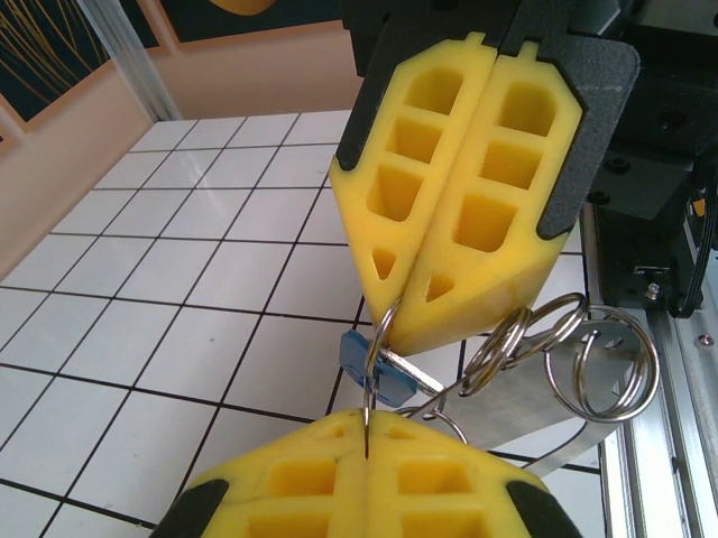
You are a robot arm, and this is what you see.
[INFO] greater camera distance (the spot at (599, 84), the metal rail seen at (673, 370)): The metal rail seen at (673, 370).
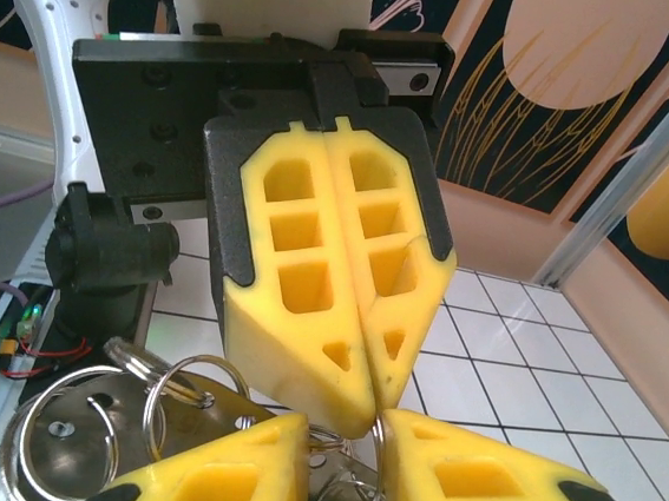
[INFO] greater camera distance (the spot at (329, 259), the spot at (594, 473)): The spot at (594, 473).
